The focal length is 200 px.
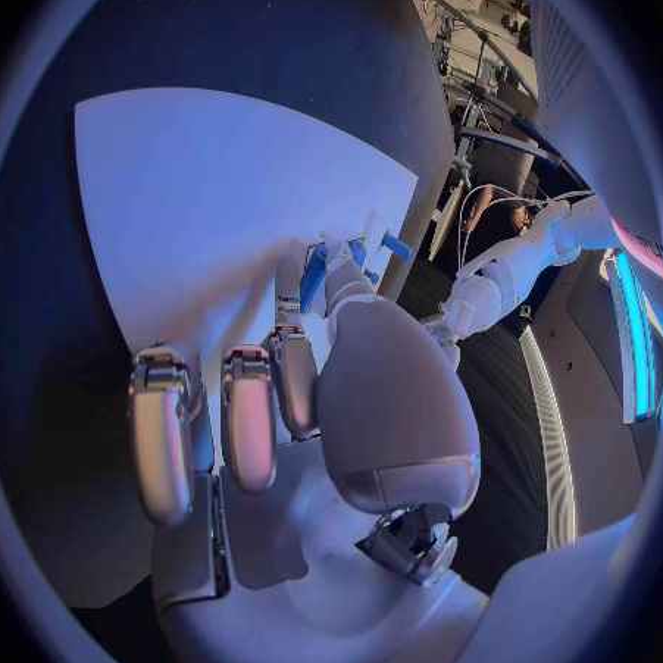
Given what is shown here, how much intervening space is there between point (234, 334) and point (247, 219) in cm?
6.3

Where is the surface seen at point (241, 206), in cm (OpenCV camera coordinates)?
(-4.5, -5.0, 8.5)

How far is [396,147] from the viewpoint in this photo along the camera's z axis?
0.604 feet

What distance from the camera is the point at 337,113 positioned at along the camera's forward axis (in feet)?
0.33

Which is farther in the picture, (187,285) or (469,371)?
(469,371)

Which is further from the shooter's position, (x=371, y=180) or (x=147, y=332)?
(x=371, y=180)

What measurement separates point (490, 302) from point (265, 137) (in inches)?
15.70

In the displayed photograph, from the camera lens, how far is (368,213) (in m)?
0.20

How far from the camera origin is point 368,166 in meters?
0.16

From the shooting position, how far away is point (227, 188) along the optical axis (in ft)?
0.24

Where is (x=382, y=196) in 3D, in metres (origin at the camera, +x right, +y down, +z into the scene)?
(0.062, -0.127, 0.208)

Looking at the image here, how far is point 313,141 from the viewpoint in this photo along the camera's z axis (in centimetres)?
9.9

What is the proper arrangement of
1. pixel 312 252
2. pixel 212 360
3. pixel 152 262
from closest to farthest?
pixel 152 262
pixel 212 360
pixel 312 252

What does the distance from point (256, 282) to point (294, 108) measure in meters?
0.09

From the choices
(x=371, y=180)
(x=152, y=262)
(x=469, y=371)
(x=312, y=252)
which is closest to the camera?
(x=152, y=262)

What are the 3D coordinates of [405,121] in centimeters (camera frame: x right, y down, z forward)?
(8.9, -19.5, 17.1)

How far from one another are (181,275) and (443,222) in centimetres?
180.8

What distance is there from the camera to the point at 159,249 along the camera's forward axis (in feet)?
0.20

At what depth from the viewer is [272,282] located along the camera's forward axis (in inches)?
5.20

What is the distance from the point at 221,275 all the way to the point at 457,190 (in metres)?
1.81

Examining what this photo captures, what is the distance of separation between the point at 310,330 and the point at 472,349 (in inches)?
76.22

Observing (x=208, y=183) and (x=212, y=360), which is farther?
(x=212, y=360)

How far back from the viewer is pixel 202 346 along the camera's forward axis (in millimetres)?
103
